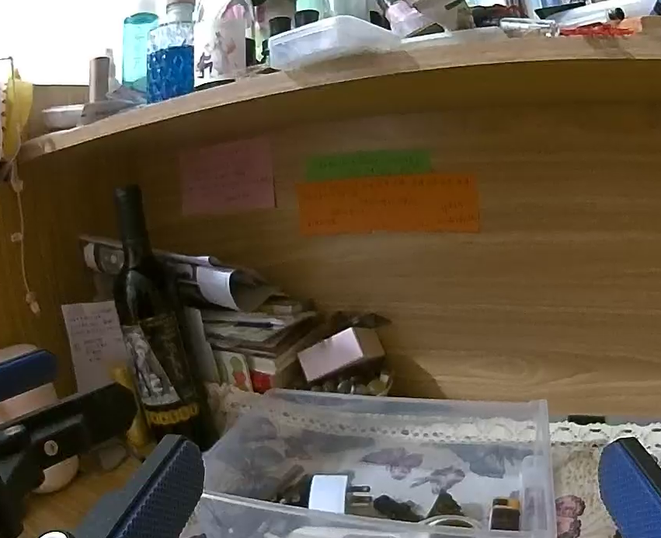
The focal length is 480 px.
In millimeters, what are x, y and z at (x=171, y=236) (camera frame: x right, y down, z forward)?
(-229, -49, 664)

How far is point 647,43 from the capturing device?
0.205m

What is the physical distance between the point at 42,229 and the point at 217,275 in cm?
24.1

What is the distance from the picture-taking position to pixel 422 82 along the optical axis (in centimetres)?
30.4

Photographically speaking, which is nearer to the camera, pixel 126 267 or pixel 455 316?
pixel 126 267

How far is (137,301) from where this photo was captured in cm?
45.3

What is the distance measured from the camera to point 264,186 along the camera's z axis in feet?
1.909

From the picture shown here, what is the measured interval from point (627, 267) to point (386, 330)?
28.2cm

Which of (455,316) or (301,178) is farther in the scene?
(301,178)

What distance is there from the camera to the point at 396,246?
530 mm

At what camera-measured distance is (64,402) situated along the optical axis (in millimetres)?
138

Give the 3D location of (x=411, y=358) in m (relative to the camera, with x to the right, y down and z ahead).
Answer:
(0.094, 0.105, 0.550)

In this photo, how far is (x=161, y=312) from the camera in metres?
0.458

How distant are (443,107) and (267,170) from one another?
0.226 metres

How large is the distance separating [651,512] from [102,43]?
0.865m

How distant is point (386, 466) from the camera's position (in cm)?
42.6

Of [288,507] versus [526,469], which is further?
[526,469]
